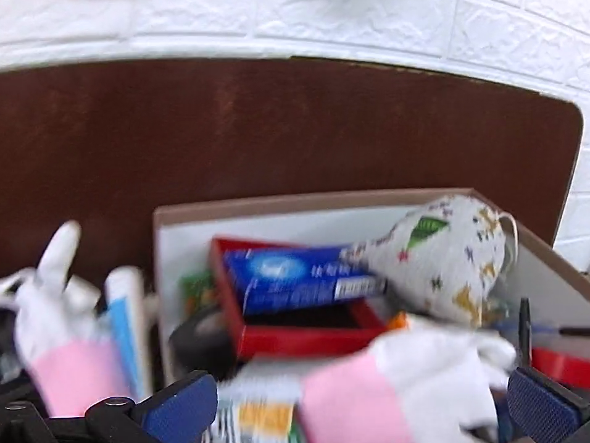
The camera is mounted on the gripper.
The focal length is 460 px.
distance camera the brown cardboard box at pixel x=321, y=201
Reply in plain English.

Looks like 39.2 centimetres.

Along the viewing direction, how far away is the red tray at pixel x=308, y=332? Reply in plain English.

Roughly 27.5 centimetres.

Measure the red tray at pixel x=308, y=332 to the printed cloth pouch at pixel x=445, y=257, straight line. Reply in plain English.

About 10.7 centimetres, straight-line.

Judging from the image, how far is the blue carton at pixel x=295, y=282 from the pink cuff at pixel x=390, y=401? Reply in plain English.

Roughly 10.6 centimetres.

